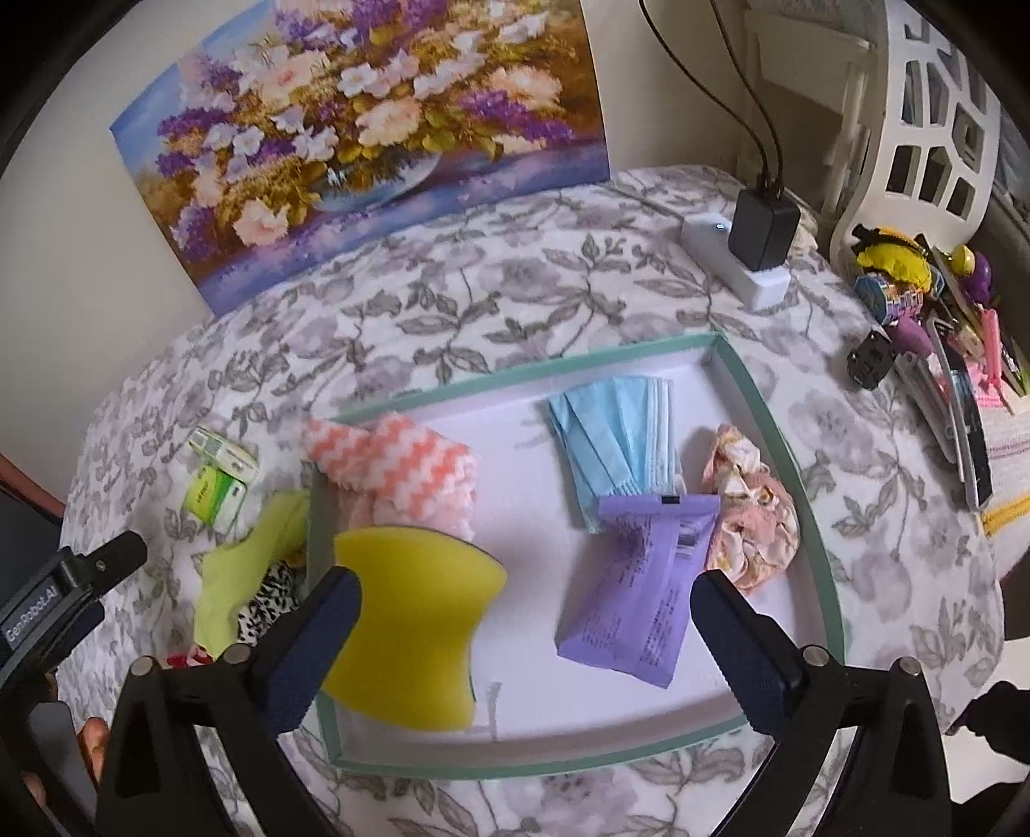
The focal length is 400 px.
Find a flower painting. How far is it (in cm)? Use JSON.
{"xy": [387, 129], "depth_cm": 31.8}
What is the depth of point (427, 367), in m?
0.308
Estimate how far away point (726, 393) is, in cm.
24.8
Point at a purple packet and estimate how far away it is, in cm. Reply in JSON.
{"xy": [631, 629], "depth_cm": 17.6}
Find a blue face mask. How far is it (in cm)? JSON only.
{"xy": [613, 425], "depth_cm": 22.3}
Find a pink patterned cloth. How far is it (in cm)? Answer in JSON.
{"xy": [409, 475], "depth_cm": 20.7}
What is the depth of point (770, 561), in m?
0.183
